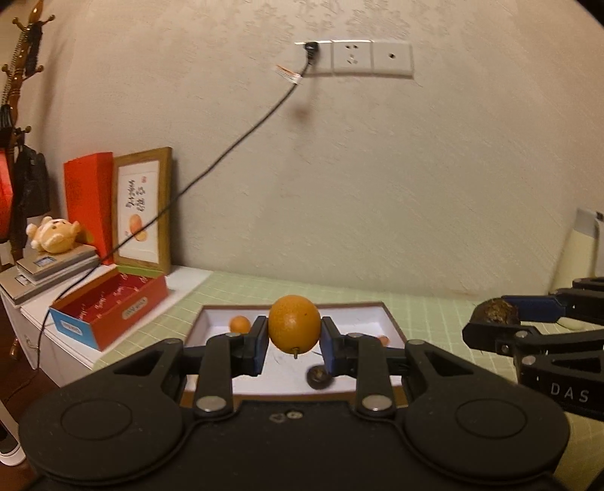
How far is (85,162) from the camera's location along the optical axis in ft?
2.21

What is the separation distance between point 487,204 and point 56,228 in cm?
120.1

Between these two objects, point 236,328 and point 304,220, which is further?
point 304,220

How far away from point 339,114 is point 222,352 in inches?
22.90

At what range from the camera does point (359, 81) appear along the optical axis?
510 millimetres

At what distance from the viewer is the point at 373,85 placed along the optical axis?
0.51 metres

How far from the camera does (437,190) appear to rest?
0.54 meters

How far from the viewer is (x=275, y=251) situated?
2.283 feet

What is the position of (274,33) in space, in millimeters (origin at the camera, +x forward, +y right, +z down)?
(512, -53, -528)

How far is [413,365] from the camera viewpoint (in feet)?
0.27

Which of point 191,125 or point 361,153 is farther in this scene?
point 191,125

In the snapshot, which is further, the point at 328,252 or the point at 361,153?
the point at 328,252

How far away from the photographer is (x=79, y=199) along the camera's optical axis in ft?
2.37

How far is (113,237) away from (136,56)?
602mm

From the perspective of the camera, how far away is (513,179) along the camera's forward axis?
0.47 meters

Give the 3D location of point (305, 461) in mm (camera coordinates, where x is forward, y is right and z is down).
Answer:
(44, 2, 39)

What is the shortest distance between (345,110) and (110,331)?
643mm

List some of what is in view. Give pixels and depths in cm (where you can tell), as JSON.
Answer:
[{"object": "cream thermos jug", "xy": [583, 257]}, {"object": "red box", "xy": [110, 310]}, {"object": "power cable", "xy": [227, 151]}, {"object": "orange kumquat", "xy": [295, 325], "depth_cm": 14.1}, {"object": "plush toy", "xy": [53, 234]}, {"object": "green checked table", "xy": [434, 314], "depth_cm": 52.6}]
